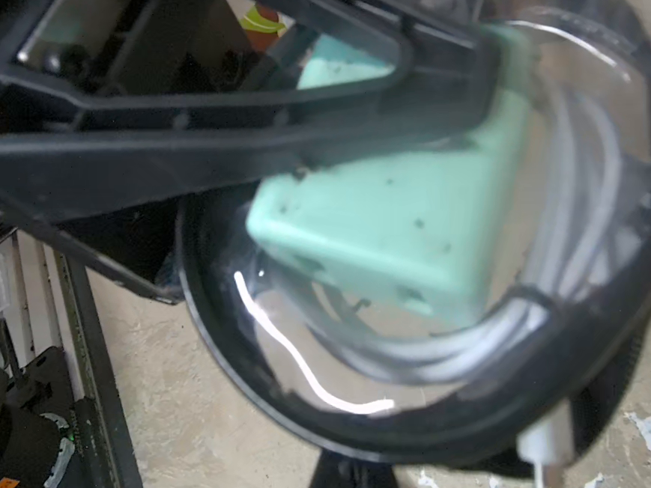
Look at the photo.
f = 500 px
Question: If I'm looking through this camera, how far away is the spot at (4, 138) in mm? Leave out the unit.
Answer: 77

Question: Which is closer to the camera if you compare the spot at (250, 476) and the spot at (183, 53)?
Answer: spot at (183, 53)

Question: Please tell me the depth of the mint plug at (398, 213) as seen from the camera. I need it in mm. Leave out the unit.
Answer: 76

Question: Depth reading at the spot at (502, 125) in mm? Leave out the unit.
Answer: 76

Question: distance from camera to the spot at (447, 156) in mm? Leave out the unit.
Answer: 77

